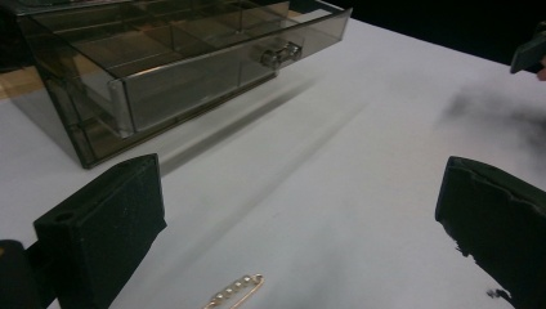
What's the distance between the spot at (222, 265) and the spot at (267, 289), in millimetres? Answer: 29
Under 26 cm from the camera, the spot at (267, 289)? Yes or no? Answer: Yes
